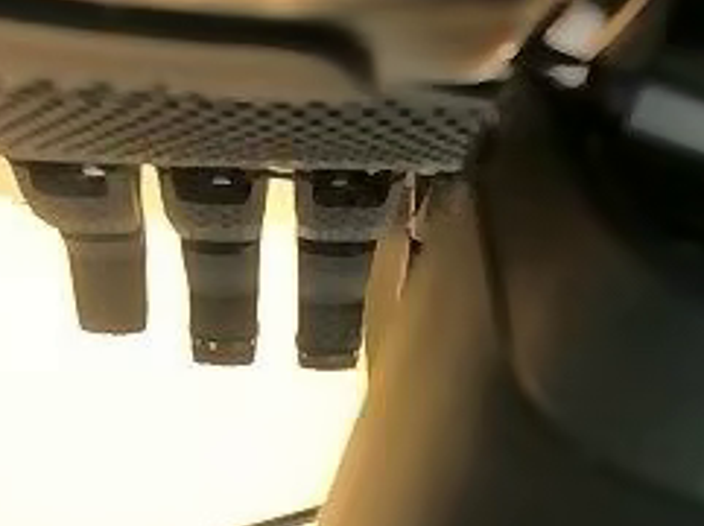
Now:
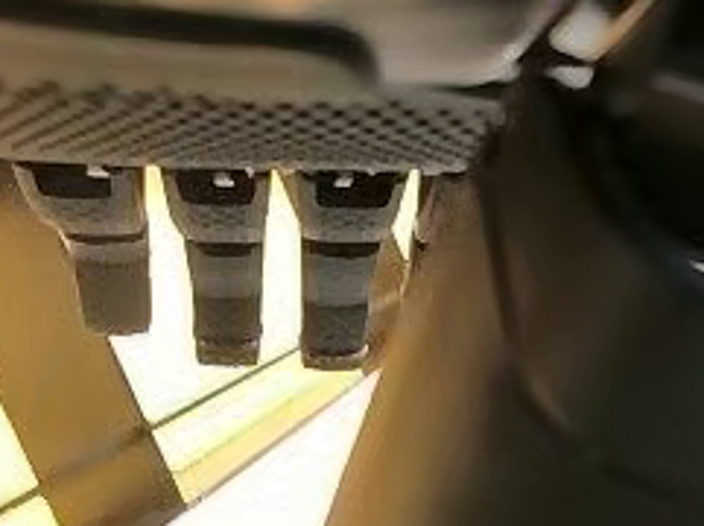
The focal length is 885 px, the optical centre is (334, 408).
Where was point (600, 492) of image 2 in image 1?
on the gripper
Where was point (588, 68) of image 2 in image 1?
on the gripper
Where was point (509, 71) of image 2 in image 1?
on the gripper
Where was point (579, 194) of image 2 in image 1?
on the gripper
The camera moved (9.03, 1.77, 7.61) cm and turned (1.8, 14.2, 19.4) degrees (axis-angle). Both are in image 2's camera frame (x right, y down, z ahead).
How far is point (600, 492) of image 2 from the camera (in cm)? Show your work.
Same point in image 1: it moves with the camera, so can't triangulate
Depth by eye ~ 5.9 cm
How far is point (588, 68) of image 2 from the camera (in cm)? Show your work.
Same point in image 1: it moves with the camera, so can't triangulate
Depth by eye ~ 5.9 cm
